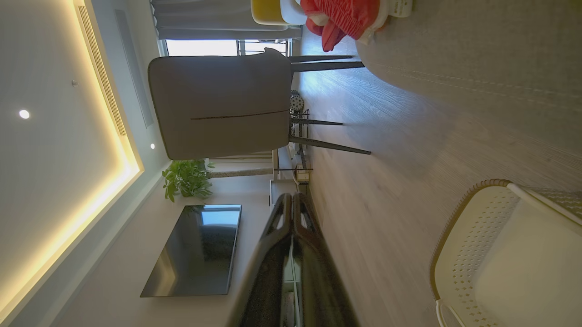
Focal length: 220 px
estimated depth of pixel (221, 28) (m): 2.94
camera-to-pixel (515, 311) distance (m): 0.34
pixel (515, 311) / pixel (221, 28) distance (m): 3.53
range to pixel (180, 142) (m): 0.89
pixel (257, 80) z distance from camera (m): 0.87
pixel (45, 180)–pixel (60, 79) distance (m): 1.05
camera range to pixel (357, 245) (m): 1.26
